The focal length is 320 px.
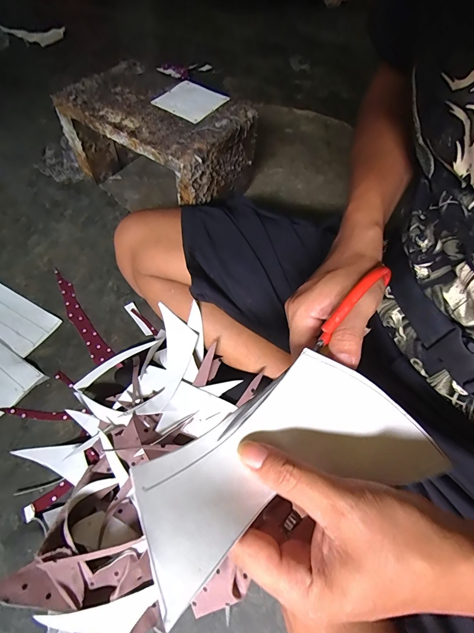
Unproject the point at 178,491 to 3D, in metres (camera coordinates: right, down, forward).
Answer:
(-0.033, 0.100, 0.186)

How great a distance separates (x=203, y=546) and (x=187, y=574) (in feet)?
0.044

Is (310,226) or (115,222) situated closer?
(310,226)

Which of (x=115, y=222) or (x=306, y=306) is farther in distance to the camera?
(x=115, y=222)

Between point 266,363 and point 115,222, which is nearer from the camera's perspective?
point 266,363

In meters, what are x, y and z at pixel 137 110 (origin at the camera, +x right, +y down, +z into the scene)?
(-0.173, -0.356, 0.560)

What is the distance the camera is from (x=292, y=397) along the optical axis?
0.227 m

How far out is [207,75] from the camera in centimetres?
100.2

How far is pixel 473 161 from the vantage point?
221mm

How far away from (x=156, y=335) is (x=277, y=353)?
0.210 metres

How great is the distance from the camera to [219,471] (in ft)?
0.655

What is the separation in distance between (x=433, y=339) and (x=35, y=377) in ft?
1.710

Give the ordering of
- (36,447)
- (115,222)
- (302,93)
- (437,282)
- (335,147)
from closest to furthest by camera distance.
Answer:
(437,282), (36,447), (115,222), (335,147), (302,93)

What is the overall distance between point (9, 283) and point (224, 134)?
453mm

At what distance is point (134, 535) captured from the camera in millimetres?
374

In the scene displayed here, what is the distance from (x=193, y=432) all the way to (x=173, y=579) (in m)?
0.228

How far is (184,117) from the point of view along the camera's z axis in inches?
22.00

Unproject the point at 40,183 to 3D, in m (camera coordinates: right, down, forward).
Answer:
(-0.428, -0.289, 0.702)

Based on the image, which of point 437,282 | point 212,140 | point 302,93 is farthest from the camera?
point 302,93

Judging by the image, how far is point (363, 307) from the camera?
0.248 metres

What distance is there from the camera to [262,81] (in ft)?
3.186

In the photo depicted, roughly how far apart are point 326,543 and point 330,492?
0.029 meters

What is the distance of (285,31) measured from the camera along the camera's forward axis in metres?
1.312
